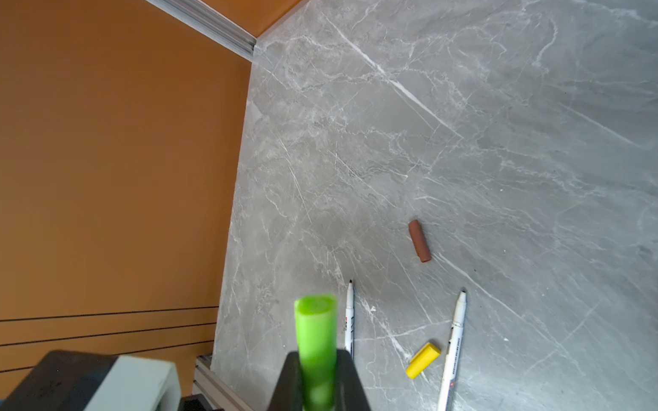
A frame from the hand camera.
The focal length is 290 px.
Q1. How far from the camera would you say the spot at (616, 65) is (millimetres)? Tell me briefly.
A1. It's roughly 227 mm from the lens.

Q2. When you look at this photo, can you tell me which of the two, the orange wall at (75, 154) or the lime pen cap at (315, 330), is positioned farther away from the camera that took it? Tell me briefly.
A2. I'd go with the orange wall.

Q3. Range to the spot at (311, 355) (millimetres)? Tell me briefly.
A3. Close to 81 mm.

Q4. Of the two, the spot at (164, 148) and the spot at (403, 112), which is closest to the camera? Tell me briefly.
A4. I'd say the spot at (403, 112).

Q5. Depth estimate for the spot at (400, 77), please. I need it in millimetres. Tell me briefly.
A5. Roughly 369 mm from the viewpoint.

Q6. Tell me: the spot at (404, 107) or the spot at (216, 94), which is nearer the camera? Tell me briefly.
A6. The spot at (404, 107), I think.

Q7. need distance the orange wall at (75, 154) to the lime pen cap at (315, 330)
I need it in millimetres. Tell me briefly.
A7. Estimated: 628 mm.

